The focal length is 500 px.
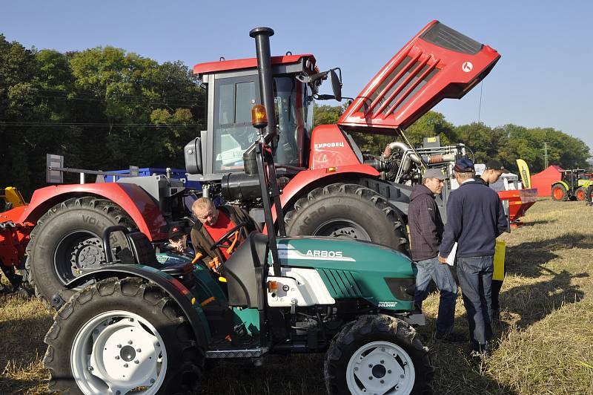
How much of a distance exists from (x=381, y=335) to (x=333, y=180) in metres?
3.05

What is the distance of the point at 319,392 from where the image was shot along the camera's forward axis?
3.43 m

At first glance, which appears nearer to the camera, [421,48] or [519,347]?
[519,347]

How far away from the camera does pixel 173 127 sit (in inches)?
1483

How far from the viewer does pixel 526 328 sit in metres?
4.70

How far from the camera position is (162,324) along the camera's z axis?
307cm

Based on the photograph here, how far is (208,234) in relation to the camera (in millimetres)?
3859

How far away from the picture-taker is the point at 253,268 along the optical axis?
10.6ft

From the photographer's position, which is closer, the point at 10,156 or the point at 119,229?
the point at 119,229

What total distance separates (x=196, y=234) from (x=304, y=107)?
3.05 metres

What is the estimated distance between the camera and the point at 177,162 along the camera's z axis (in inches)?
1503

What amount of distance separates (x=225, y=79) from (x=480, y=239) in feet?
11.7

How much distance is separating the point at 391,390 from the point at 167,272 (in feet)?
5.37

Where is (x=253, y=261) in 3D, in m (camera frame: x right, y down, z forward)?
(-0.27, 0.41, 3.23)

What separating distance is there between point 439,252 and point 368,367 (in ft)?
5.78

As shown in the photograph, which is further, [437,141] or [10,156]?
[10,156]

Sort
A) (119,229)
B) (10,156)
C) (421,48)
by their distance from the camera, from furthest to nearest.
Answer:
1. (10,156)
2. (421,48)
3. (119,229)

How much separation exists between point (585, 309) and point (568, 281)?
148 centimetres

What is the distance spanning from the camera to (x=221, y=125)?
6164 mm

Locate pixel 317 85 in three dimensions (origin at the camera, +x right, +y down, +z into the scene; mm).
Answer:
(273, -1439, 6492)

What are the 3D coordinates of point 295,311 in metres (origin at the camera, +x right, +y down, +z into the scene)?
(-0.01, 0.73, 3.23)

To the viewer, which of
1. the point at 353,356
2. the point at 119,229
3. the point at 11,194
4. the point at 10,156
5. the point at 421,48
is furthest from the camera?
the point at 10,156

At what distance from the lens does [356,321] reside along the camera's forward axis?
123 inches
